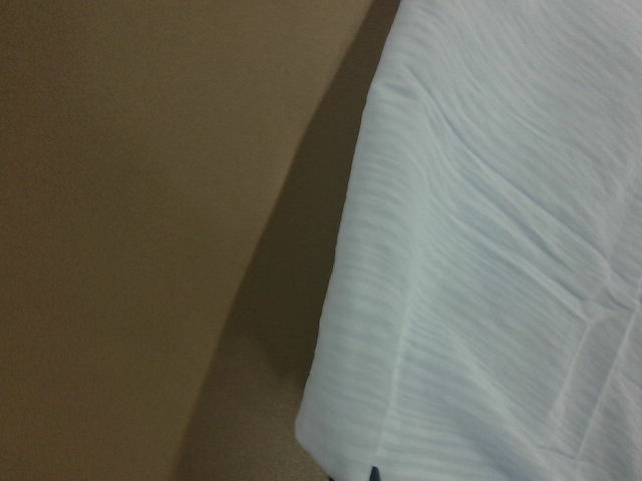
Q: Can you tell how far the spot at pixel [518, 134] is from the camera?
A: That's 20.4 centimetres.
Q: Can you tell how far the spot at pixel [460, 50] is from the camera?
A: That's 19.5 centimetres.
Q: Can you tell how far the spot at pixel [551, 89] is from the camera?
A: That's 20.9 centimetres.
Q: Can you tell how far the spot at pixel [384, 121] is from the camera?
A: That's 17.9 centimetres.
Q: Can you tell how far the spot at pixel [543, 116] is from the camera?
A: That's 20.7 centimetres.
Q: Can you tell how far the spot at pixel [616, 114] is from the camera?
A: That's 21.8 centimetres.
